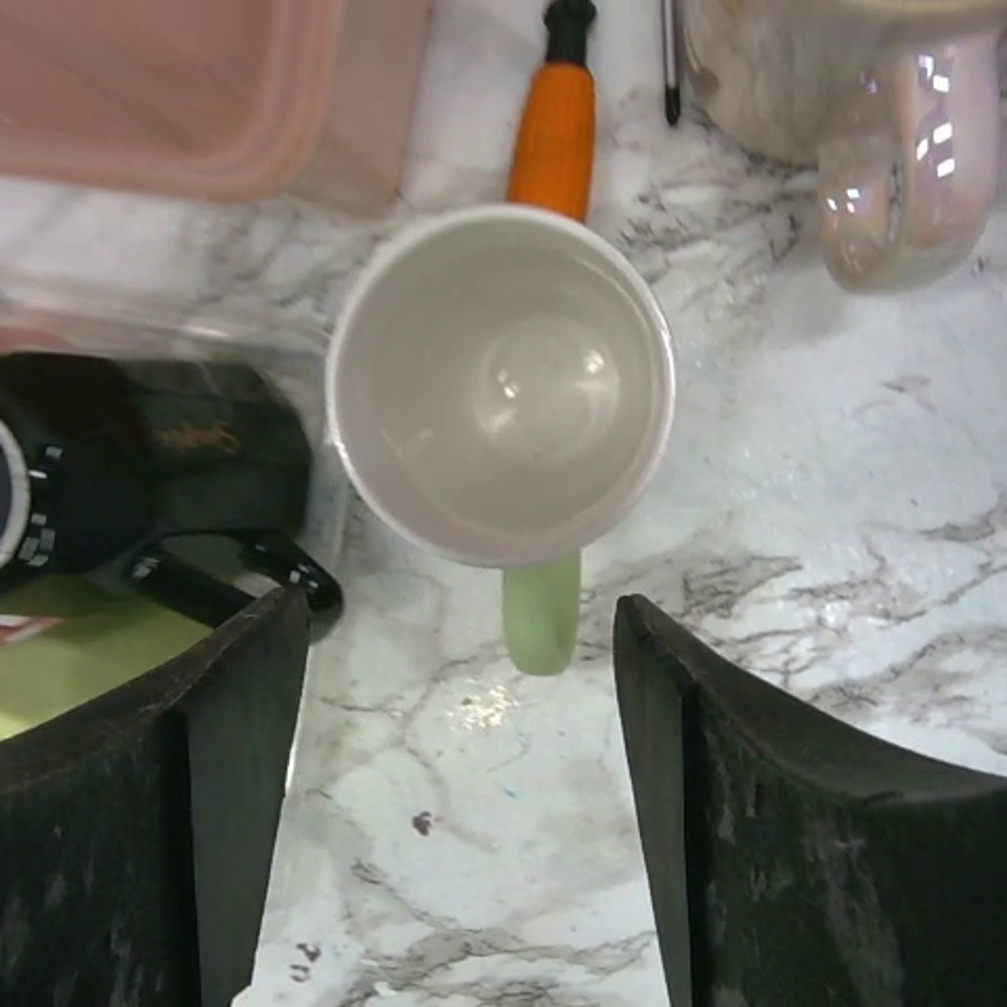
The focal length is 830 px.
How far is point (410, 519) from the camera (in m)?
0.20
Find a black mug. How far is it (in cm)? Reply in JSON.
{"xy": [22, 494], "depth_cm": 19.4}
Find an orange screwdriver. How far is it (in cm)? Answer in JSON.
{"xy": [552, 126], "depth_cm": 25.1}
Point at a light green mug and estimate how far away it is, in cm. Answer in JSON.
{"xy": [500, 389], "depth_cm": 28.5}
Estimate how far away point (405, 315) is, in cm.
20.6
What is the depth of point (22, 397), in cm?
20.0
